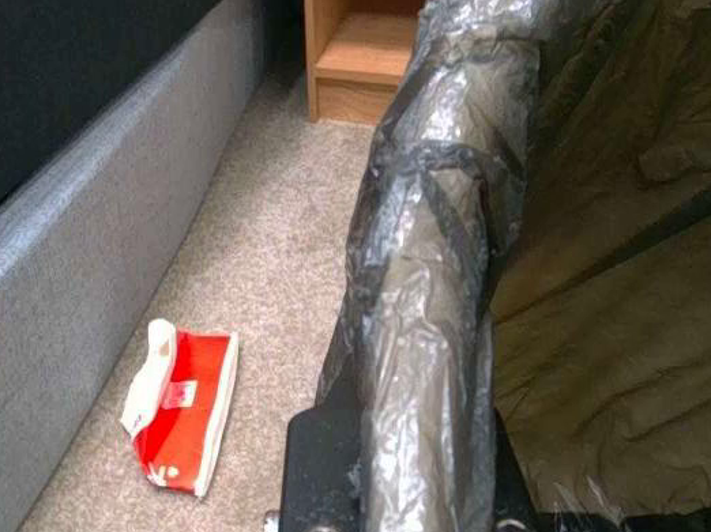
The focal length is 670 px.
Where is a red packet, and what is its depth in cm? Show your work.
Position in the image: (180, 392)
Edges: (128, 393), (226, 417)
Size in pixels = √((226 − 128)² + (417 − 393)²) = 101 px
True size ≈ 9.6 cm
Depth = focal length × true size / size in pixels = 670 × 9.6 / 101 = 63.7 cm
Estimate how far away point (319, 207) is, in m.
0.88
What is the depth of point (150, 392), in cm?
63.8
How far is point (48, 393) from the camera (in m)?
0.58
